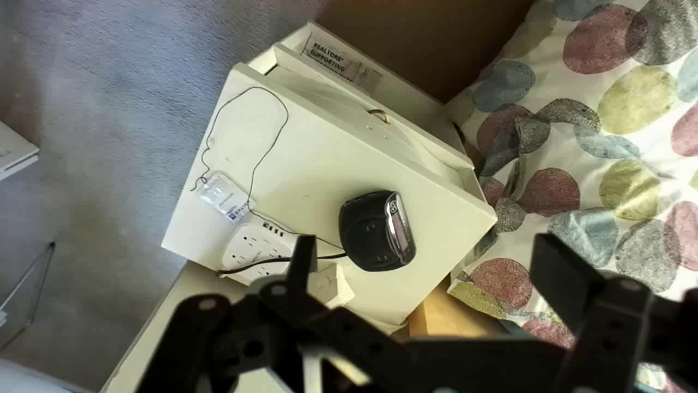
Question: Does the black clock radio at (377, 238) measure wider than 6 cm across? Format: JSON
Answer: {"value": true}

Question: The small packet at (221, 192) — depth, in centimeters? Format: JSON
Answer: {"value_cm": 64.1}

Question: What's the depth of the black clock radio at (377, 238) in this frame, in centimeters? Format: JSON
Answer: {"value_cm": 60.5}

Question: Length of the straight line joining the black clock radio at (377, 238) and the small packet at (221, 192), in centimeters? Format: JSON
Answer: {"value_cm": 25.9}

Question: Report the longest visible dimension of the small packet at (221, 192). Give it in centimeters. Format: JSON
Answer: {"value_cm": 8.0}

